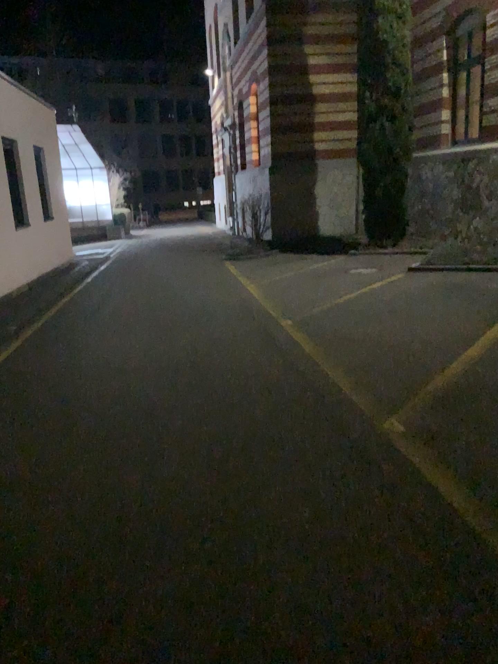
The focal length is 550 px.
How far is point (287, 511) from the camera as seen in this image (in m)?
2.75

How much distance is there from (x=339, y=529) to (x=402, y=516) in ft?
1.02

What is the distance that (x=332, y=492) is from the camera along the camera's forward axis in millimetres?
2879

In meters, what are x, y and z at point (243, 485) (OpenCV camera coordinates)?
(-0.02, 0.88, 3.04)

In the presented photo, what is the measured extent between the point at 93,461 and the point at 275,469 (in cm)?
117

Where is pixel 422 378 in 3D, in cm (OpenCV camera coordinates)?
(141, 43, 444)

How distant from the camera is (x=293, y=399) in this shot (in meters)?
4.28

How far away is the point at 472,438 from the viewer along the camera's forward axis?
3322 millimetres

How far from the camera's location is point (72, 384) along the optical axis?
16.2 ft

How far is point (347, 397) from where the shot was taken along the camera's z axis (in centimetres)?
424

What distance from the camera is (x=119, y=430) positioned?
12.9 feet

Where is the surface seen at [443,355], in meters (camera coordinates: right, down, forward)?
(1.74, 0.27, 4.90)

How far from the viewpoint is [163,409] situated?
4266 mm

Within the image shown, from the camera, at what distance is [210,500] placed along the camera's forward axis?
2912 millimetres
